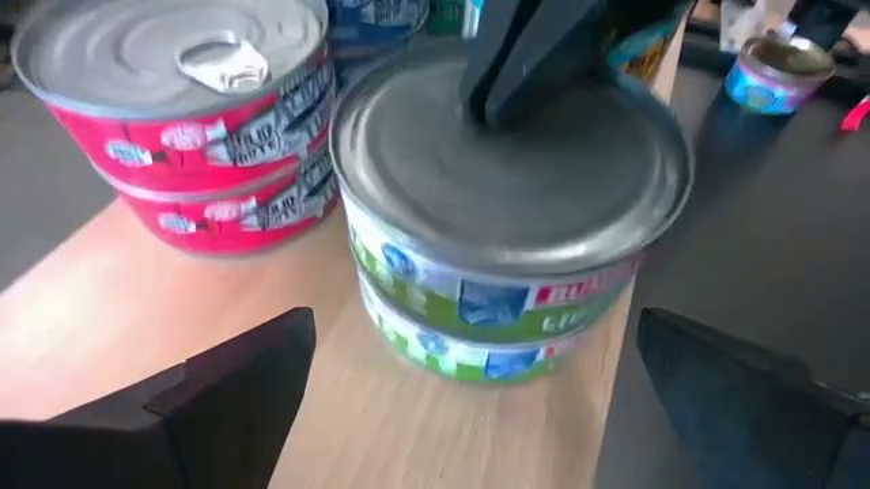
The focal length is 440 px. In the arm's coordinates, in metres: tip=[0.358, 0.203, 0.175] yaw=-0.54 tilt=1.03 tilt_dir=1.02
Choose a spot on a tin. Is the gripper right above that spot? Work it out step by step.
Tin: pixel (231, 223)
Spot straight below the gripper: (455, 480)
Error right in the picture ≈ -0.084 m
Error up in the picture ≈ 0.053 m
Picture right, in the arm's axes = (cos(yaw), sin(yaw)) = (cos(-0.54), sin(-0.54)) = (0.858, -0.514)
Picture up, in the arm's axes = (-sin(yaw), cos(yaw)) = (0.514, 0.858)
Move = error right * picture right + error up * picture up = -0.084 * (0.858, -0.514) + 0.053 * (0.514, 0.858) = (-0.045, 0.089) m
New position = tip + move = (0.358, 0.203) + (-0.045, 0.089) = (0.313, 0.292) m
Distance to move = sqrt((-0.045)^2 + 0.089^2) = 0.100 m
Lined up (within 0.02 m)? 0.100 >= 0.02, so no
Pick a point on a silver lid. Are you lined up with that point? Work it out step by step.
Silver lid: pixel (118, 59)
Spot straight below the gripper: (455, 480)
Error right in the picture ≈ -0.107 m
Error up in the picture ≈ 0.073 m
Picture right, in the arm's axes = (cos(yaw), sin(yaw)) = (cos(-0.54), sin(-0.54)) = (0.858, -0.514)
Picture up, in the arm's axes = (-sin(yaw), cos(yaw)) = (0.514, 0.858)
Move = error right * picture right + error up * picture up = -0.107 * (0.858, -0.514) + 0.073 * (0.514, 0.858) = (-0.054, 0.118) m
New position = tip + move = (0.358, 0.203) + (-0.054, 0.118) = (0.304, 0.321) m
Distance to move = sqrt((-0.054)^2 + 0.118^2) = 0.130 m
Lined up (within 0.02 m)? 0.130 >= 0.02, so no
